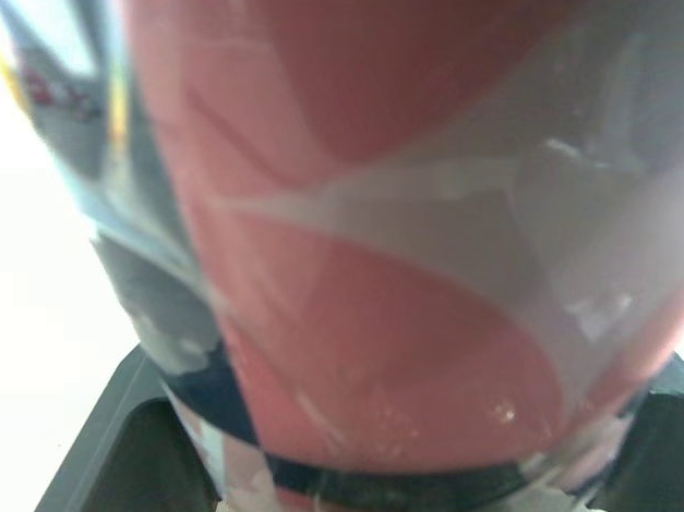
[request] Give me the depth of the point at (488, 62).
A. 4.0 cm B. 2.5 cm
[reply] A
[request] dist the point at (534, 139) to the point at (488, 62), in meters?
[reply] 0.009 m.
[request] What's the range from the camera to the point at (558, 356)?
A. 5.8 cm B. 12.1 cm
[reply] A
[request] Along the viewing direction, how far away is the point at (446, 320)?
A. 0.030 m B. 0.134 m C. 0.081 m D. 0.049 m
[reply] D
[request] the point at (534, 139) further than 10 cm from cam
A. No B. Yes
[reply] A
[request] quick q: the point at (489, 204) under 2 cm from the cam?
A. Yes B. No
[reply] B
